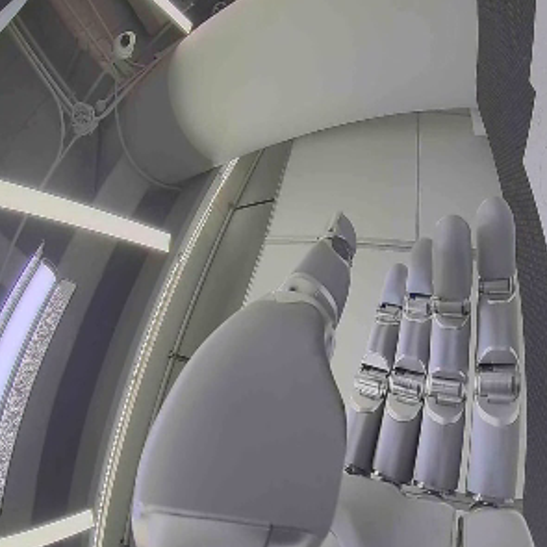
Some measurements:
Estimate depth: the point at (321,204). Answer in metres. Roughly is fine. approx. 1.32 m
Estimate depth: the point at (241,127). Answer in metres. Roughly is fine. approx. 1.50 m
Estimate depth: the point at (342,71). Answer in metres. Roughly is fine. approx. 1.12 m
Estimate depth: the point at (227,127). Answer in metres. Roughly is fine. approx. 1.52 m
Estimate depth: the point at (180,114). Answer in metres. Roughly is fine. approx. 1.49 m
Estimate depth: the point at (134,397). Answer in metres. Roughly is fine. approx. 1.28 m
